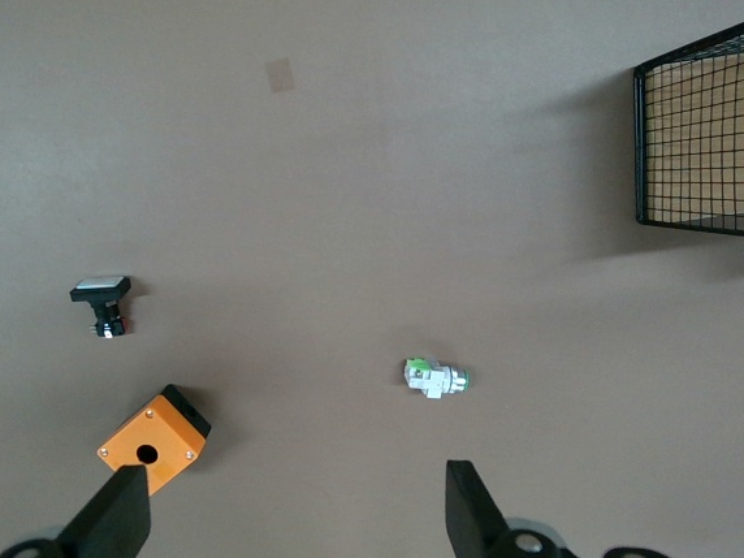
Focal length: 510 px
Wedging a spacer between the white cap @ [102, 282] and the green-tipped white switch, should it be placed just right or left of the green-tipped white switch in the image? left
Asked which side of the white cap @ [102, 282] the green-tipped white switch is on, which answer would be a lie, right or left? left
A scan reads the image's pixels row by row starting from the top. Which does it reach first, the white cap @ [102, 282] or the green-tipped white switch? the white cap
